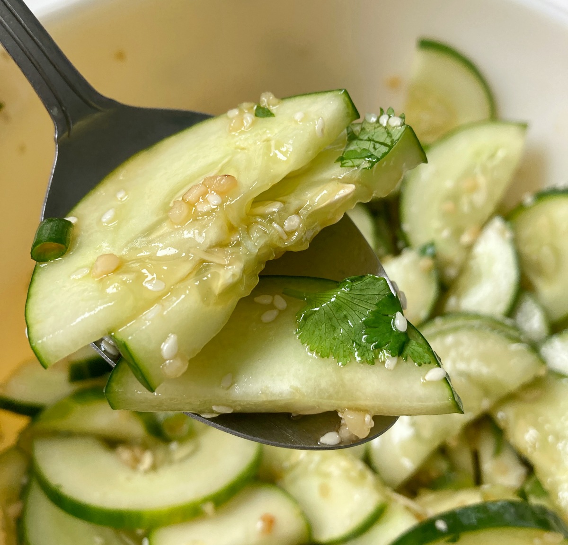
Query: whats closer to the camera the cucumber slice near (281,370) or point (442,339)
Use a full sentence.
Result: Depth-wise, of the cucumber slice near (281,370) and point (442,339), the nearer is the cucumber slice near (281,370).
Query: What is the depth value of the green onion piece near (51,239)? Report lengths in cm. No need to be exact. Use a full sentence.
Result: The green onion piece near (51,239) sits 10 cm from the camera.
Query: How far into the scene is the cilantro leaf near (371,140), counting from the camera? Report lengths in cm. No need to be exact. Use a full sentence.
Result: In camera coordinates, the cilantro leaf near (371,140) has a depth of 10 cm.
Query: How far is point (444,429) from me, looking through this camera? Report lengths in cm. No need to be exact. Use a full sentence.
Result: Point (444,429) appears at a camera distance of 15 cm.
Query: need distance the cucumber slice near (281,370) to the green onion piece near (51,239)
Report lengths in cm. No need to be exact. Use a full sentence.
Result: The estimated distance from the green onion piece near (51,239) to the cucumber slice near (281,370) is 3 cm.
